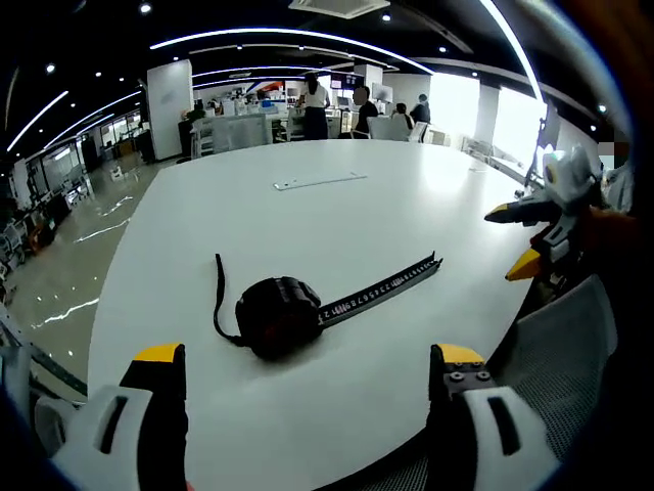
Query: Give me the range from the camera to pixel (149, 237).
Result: 38.7 centimeters
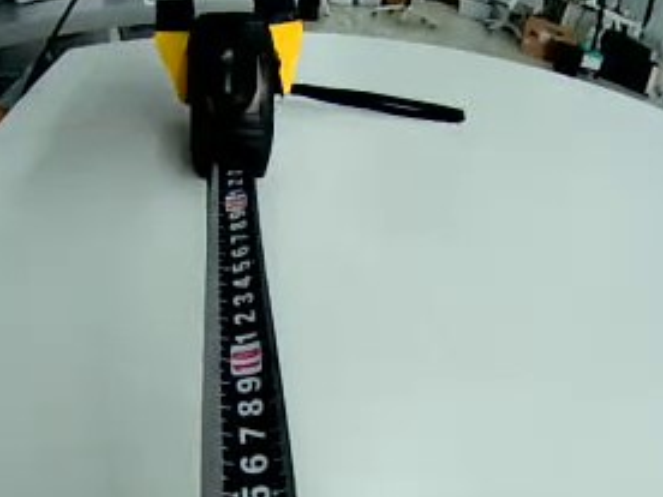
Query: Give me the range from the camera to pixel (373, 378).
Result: 18.1 centimeters
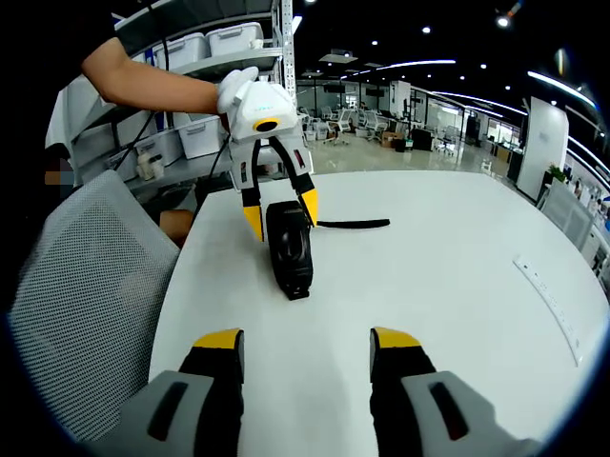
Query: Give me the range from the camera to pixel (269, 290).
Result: 23.4 centimeters
